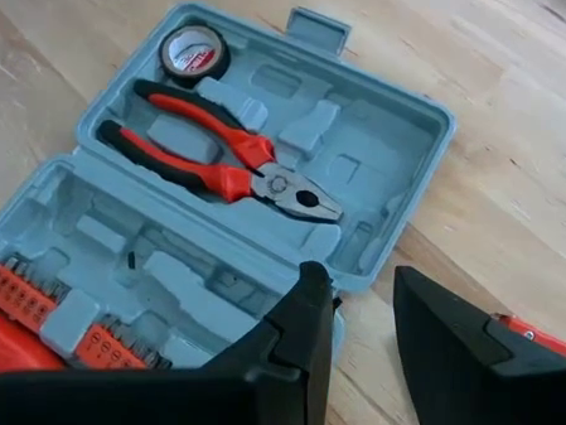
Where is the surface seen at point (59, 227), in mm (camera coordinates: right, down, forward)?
(-132, 9, 258)

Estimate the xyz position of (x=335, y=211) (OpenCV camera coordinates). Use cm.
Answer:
(3.0, -0.1, 23.0)

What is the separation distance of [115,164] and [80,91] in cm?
9.0

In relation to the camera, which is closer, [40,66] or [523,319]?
[523,319]

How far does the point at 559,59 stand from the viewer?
0.829 ft

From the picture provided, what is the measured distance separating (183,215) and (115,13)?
0.192 m

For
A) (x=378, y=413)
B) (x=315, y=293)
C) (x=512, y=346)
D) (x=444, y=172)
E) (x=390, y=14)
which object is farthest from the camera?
(x=390, y=14)

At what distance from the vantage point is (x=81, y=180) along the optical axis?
0.824 feet

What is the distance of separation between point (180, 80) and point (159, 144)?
0.046 metres

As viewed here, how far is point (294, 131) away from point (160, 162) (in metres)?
0.081

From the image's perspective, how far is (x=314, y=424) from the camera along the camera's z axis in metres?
0.069

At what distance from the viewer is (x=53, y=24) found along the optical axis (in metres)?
0.332

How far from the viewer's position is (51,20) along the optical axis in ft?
1.094

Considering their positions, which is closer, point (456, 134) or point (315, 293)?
point (315, 293)

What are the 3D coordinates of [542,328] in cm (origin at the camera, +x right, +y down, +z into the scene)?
(13.8, 6.2, 20.1)

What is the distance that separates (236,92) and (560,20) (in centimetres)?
22.8

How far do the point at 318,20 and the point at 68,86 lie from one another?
0.606ft

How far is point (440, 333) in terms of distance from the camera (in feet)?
0.231

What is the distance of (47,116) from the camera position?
11.88 inches

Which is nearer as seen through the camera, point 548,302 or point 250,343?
point 250,343

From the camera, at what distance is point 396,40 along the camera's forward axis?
27.8cm

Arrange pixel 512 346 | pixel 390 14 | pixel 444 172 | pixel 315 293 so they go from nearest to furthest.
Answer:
pixel 512 346, pixel 315 293, pixel 444 172, pixel 390 14

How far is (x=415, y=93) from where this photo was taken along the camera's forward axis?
0.238 metres
